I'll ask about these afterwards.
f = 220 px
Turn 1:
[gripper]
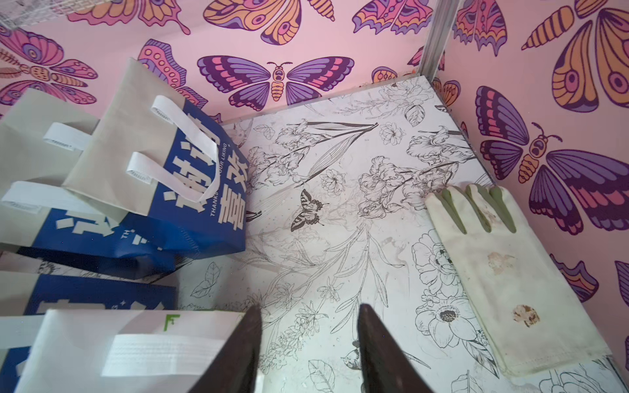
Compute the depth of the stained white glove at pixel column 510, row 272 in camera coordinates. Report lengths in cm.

About 33.6 centimetres.

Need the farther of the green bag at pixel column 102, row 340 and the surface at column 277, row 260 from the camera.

The surface at column 277, row 260.

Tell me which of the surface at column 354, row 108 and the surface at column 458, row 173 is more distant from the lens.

The surface at column 354, row 108.

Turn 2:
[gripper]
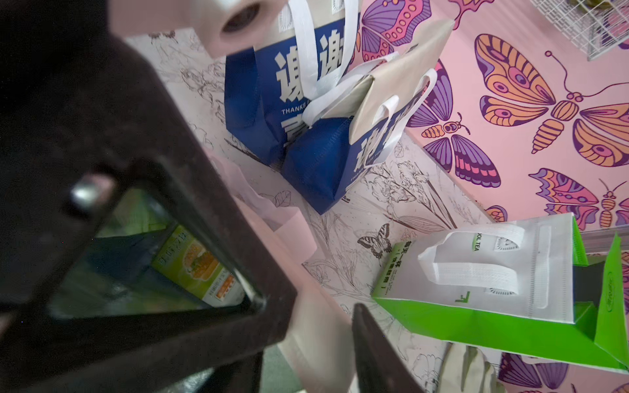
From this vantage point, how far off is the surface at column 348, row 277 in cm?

About 41.8 centimetres.

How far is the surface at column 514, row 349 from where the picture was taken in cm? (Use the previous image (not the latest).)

About 30.2 centimetres.

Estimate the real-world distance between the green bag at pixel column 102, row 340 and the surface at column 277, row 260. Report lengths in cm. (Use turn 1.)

About 26.8 centimetres.

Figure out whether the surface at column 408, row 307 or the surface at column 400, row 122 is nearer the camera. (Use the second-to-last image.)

The surface at column 408, row 307.

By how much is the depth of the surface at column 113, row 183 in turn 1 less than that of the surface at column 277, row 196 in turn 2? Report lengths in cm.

17.4 centimetres.

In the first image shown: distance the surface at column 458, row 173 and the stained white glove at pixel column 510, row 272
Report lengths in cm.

About 18.4 centimetres.

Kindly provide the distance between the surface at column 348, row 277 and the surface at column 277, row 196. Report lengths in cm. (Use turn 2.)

About 19.6 centimetres.

